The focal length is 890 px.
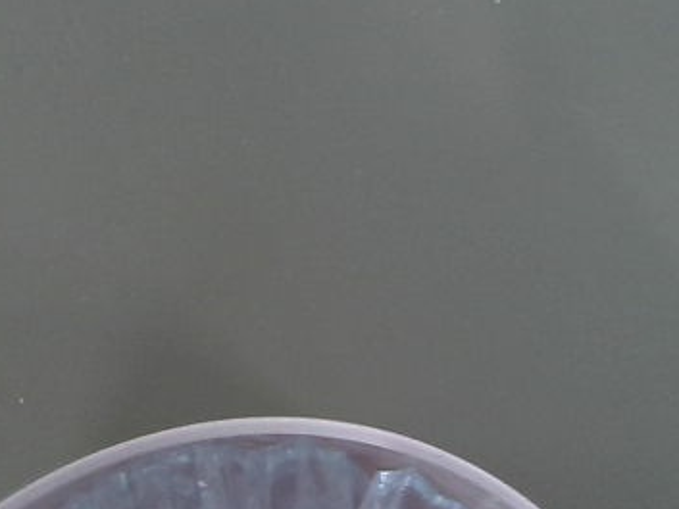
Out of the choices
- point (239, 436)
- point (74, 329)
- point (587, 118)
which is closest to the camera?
point (239, 436)

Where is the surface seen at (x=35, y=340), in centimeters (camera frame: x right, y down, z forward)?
(-9.4, 2.7, 28.6)

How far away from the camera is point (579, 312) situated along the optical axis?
0.31m

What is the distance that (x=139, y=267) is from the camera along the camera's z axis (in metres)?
0.29

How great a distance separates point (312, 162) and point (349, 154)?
0.041 feet

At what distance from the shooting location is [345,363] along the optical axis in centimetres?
29.6

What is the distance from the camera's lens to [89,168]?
289 mm

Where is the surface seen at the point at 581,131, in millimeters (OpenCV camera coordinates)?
(85, -43, 308)

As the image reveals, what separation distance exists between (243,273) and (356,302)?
0.126 ft

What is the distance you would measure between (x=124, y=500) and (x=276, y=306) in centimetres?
9.6

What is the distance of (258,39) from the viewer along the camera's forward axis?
0.972 ft

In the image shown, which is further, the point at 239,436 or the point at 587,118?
the point at 587,118

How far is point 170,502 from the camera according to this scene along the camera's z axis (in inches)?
8.48

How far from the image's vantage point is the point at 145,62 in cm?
29.2

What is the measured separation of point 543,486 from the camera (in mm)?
302

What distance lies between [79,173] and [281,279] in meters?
0.07

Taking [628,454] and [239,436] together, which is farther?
[628,454]

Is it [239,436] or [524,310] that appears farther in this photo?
[524,310]

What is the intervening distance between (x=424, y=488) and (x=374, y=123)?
130 mm

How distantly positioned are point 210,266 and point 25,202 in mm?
61

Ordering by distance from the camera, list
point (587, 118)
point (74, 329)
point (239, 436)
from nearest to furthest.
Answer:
point (239, 436) < point (74, 329) < point (587, 118)

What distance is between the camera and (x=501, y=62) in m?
0.30

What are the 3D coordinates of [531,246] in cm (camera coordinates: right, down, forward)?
(6.6, -0.3, 30.5)
